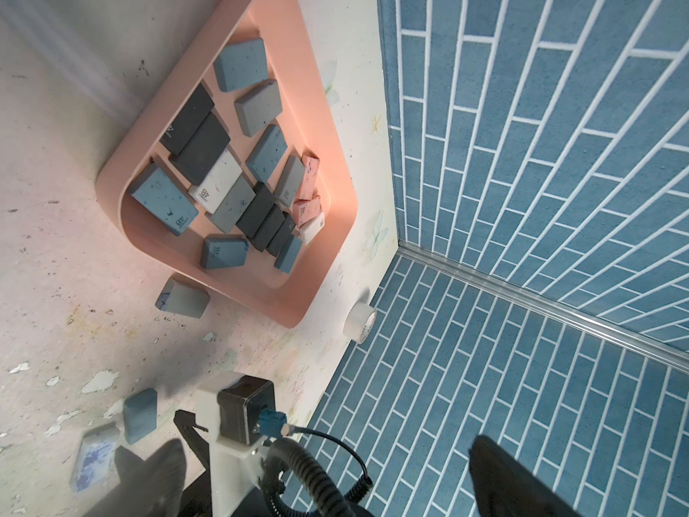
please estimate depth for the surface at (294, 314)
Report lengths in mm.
The surface at (294, 314) sits about 381 millimetres away.

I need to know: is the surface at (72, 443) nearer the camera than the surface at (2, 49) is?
no

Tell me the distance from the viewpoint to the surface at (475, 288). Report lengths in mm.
Roughly 860 millimetres from the viewpoint.

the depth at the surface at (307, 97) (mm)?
That's 274 millimetres.

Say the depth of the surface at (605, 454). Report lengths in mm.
662 millimetres from the camera.

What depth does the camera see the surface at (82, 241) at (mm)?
Close to 171 millimetres.

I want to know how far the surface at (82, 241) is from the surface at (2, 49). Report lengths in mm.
The distance is about 91 millimetres.

